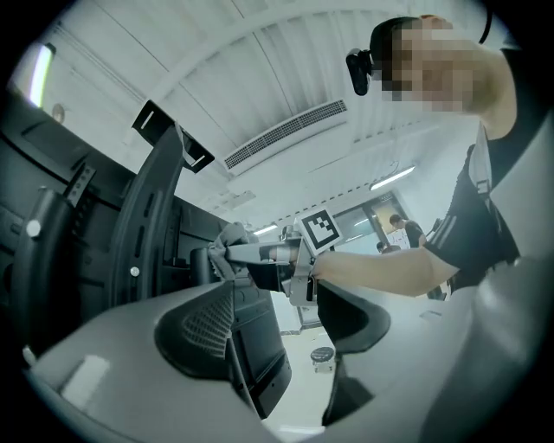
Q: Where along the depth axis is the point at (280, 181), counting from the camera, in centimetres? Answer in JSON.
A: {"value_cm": 173.6}
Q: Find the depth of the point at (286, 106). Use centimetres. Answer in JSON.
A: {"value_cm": 114.0}
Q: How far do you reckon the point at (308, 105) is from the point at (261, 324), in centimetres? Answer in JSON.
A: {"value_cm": 185.9}
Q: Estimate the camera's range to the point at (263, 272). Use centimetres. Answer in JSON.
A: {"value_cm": 21.8}
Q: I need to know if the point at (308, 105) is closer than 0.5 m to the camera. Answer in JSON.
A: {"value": false}
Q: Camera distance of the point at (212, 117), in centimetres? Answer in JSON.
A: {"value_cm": 105.0}
